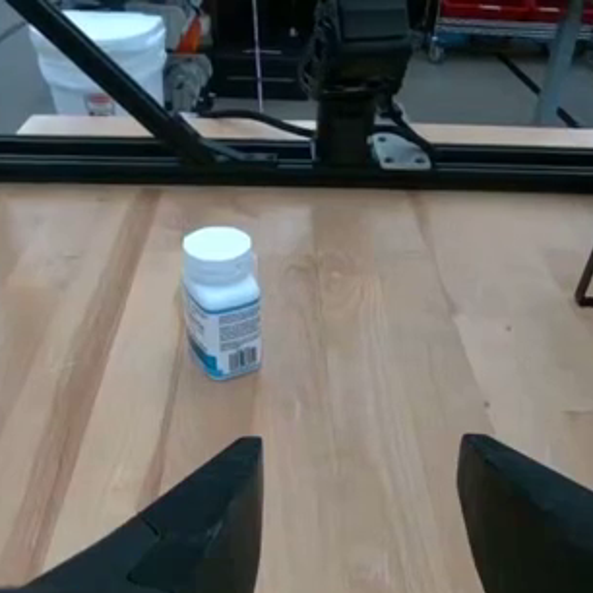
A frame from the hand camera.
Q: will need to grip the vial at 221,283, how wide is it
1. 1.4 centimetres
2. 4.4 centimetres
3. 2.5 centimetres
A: 2
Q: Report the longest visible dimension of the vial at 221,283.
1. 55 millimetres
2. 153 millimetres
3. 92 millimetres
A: 3
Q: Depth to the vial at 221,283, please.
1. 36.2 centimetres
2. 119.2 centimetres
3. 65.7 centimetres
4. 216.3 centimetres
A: 1
